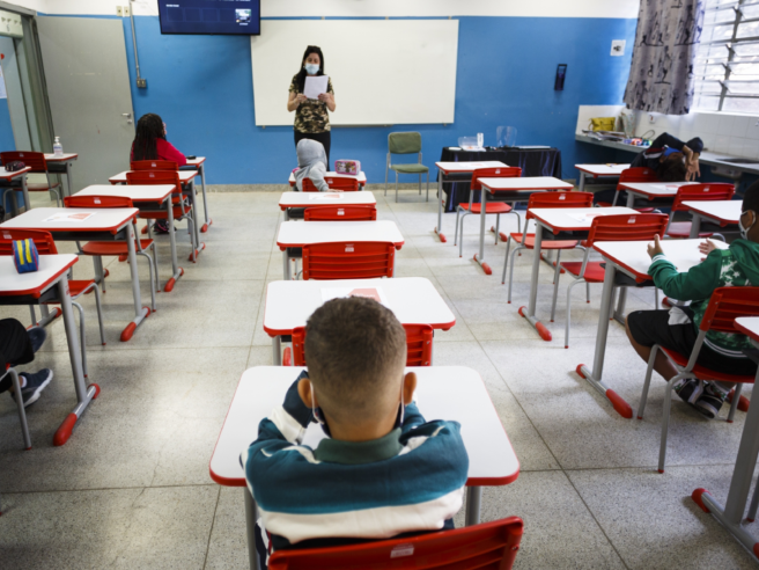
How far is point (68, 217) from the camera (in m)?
3.324
